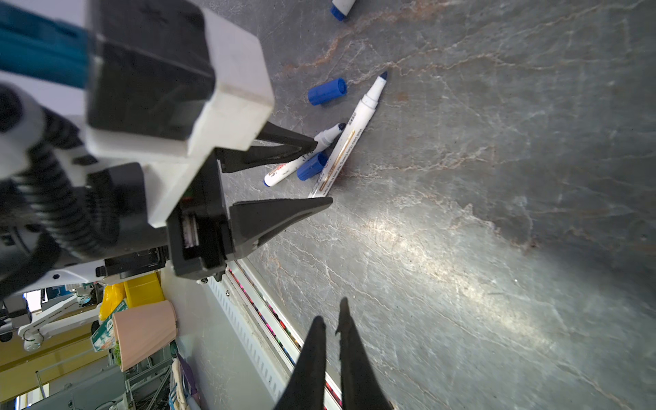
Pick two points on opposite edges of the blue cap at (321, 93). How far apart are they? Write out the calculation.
Actual size ≈ 3.5 cm
Opposite edges: (308, 99), (346, 84)
Apparent size = sqrt((346 - 308)^2 + (99 - 84)^2) = 41 px
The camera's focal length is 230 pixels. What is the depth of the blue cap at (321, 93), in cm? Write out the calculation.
Distance from the camera = focal length * actual size / apparent size = 230 * 3.5 / 41 = 19.6 cm
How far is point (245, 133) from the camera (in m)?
0.079
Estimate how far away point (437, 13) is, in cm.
14.1
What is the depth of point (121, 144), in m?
0.064
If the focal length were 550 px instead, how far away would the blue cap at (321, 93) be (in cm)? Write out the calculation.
Distance from the camera = focal length * actual size / apparent size = 550 * 3.5 / 41 = 47.0 cm
